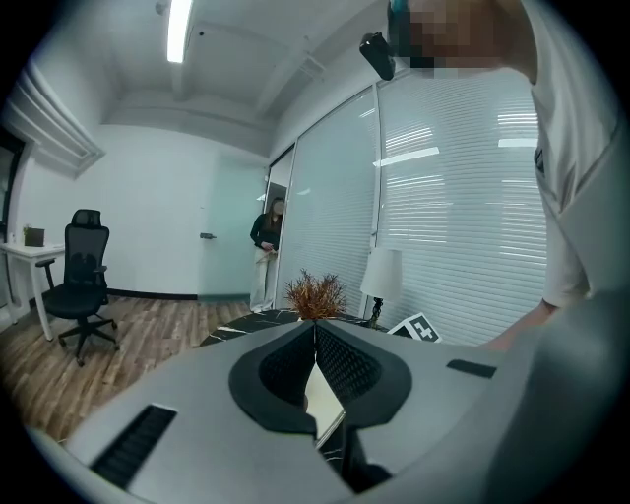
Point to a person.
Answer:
(267, 247)

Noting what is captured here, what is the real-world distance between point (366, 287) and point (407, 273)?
0.275m

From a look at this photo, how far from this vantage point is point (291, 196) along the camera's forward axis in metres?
1.536

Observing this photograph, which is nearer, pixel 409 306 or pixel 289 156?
pixel 409 306

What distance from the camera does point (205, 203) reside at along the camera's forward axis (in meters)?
1.841

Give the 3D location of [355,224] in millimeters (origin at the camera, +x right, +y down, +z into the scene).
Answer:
(248, -150, 874)

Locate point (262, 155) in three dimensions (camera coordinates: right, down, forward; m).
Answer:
(-0.919, -1.662, 2.272)

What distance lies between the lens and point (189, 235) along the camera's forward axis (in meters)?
1.756

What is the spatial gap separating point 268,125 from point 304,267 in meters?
2.843

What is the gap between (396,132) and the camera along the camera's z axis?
67.2cm

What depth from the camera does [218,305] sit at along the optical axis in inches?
76.47

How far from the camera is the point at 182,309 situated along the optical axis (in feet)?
5.070

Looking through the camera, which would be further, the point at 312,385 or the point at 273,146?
the point at 273,146

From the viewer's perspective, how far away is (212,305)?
189.2cm

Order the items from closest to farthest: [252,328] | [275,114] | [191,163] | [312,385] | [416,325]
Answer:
[416,325] < [312,385] < [252,328] < [191,163] < [275,114]

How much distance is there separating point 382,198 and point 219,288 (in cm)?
244.8

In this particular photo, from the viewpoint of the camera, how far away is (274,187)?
245.3 centimetres

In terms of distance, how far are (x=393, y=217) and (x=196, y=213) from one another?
2.398 meters
